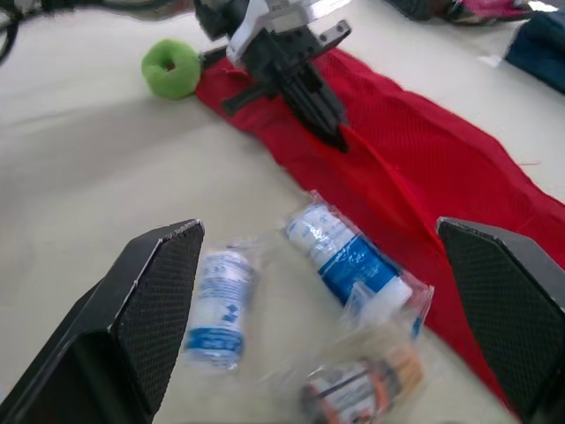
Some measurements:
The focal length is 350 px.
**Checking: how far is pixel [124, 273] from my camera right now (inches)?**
2.6 in.

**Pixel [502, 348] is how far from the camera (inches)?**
2.8 in.

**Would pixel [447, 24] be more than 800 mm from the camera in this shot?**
No.

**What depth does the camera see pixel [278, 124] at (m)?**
0.305 m.

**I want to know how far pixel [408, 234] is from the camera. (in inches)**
9.5 in.

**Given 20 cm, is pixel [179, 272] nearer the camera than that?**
Yes.

